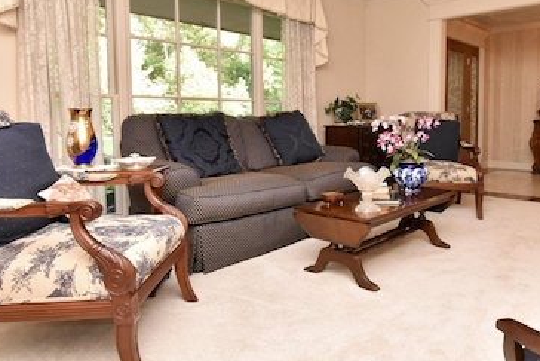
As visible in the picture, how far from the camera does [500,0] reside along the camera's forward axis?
14.4ft

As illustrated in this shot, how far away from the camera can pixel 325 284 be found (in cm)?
240

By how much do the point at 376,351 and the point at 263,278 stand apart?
947 mm

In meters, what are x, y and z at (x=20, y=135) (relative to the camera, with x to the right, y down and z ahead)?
(-1.03, -0.20, 2.01)

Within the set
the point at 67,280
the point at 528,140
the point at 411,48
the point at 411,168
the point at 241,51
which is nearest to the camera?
the point at 67,280

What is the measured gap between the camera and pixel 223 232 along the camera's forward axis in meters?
2.75

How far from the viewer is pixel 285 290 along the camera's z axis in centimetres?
236

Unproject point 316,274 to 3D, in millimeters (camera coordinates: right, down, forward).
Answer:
(285, 535, 2564)

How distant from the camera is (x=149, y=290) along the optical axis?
180 centimetres

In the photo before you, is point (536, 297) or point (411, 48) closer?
point (536, 297)

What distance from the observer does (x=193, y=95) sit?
13.4 feet

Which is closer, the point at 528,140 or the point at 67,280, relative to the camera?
the point at 67,280

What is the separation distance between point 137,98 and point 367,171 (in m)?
2.15

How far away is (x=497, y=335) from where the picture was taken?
5.73 feet

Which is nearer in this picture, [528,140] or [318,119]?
[318,119]

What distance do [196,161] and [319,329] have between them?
1.66 metres

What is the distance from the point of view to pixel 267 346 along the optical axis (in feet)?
6.00

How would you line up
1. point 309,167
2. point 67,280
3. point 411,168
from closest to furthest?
point 67,280 < point 411,168 < point 309,167

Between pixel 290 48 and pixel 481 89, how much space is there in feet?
12.7

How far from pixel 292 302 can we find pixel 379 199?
82cm

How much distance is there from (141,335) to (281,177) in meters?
1.47

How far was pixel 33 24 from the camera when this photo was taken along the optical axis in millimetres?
3055

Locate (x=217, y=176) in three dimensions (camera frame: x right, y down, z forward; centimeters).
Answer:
(-36, -4, 325)
